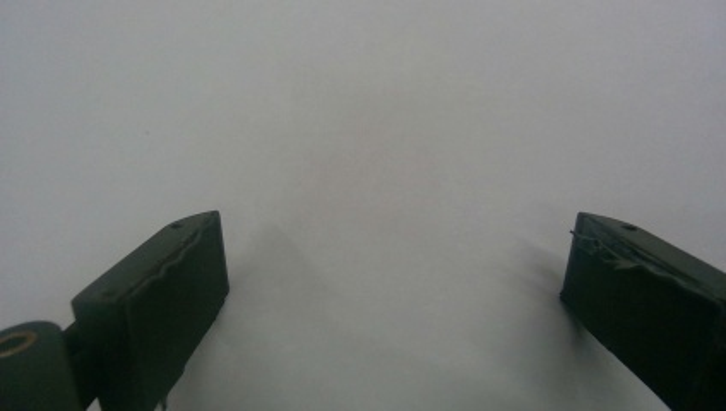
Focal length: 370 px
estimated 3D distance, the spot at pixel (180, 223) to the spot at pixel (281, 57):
0.088 m.
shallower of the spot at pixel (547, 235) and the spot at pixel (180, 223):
The spot at pixel (180, 223).
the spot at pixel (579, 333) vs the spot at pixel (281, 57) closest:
The spot at pixel (579, 333).
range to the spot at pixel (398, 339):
0.095 m.
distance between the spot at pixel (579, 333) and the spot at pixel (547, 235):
0.027 m.
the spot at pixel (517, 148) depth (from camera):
0.122 m.
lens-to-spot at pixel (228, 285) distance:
0.100 m.
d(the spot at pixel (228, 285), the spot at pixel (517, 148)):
0.099 m.
